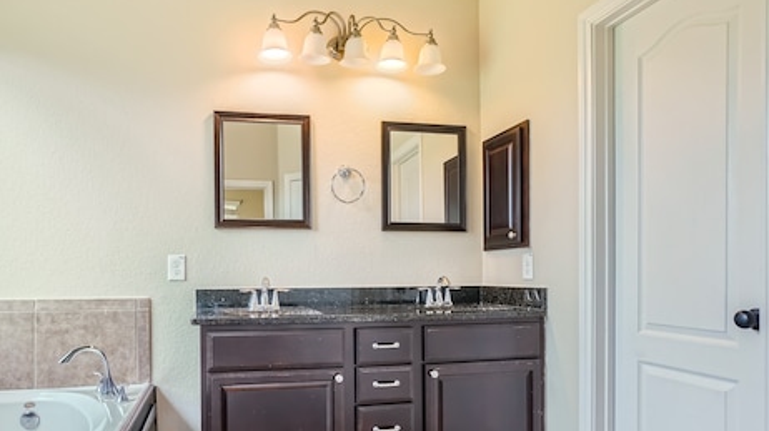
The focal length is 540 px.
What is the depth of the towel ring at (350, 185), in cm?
274.0
